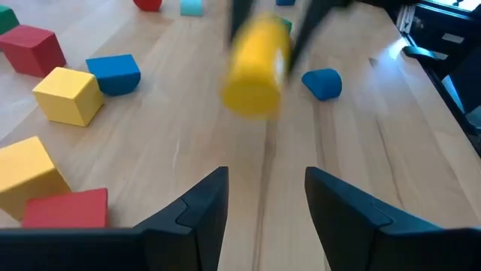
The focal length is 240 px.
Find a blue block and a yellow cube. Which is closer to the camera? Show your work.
Blue block: at (116, 71), depth ≈ 20.8 cm
Yellow cube: at (68, 93), depth ≈ 17.1 cm
Comparison: 17.1 < 20.8
Closer to the camera: yellow cube
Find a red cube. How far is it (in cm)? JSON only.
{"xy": [72, 210], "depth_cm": 13.0}
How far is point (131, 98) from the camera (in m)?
0.221
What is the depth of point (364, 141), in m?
0.244
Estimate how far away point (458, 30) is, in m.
0.500
